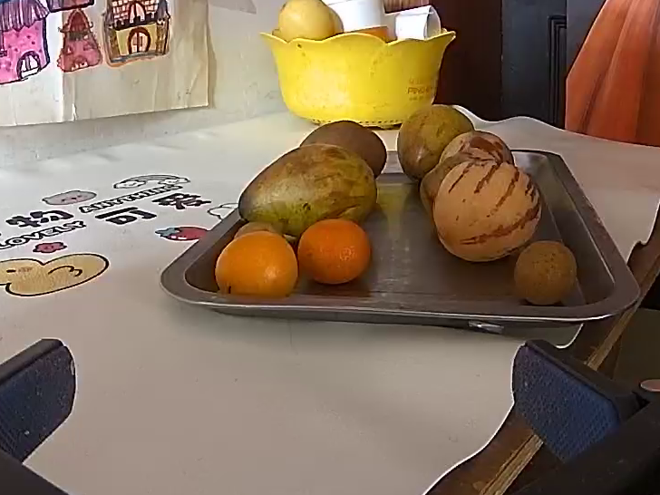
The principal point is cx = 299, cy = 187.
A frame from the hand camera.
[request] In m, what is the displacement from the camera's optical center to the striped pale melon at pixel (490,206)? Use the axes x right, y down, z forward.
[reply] [0.092, 0.011, 0.308]
